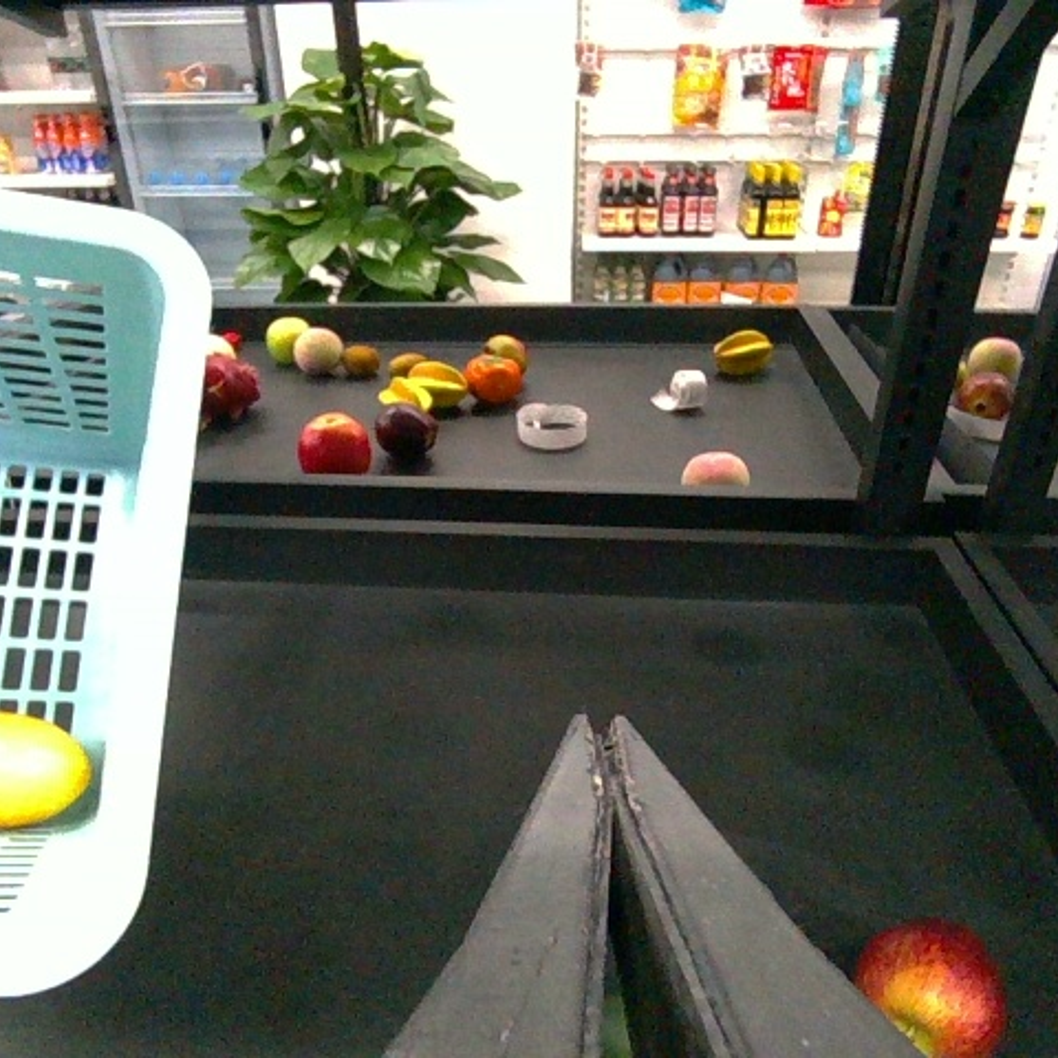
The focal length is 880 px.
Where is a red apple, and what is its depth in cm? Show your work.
Location: (336, 446)
Endpoints: (298, 443), (369, 443)
Span in the image = 369 − 298 = 71 px
Real span ≈ 8.8 cm
Depth = focal length × real span / span in the image = 880 × 8.8 / 71 = 109.1 cm
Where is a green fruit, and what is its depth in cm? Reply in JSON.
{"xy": [287, 329], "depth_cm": 148.9}
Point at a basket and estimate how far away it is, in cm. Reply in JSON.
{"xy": [3, 342], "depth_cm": 40.1}
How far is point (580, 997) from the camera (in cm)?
6.1
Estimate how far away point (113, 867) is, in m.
0.296
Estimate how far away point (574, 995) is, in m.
0.061
